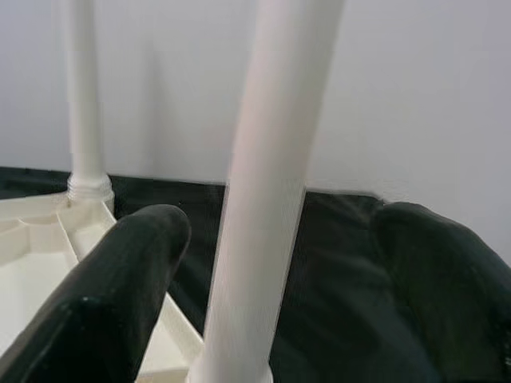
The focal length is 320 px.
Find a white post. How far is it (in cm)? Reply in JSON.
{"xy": [297, 29], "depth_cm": 12.8}
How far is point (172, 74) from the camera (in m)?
0.55
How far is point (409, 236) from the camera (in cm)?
8.3
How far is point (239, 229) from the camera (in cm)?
15.0
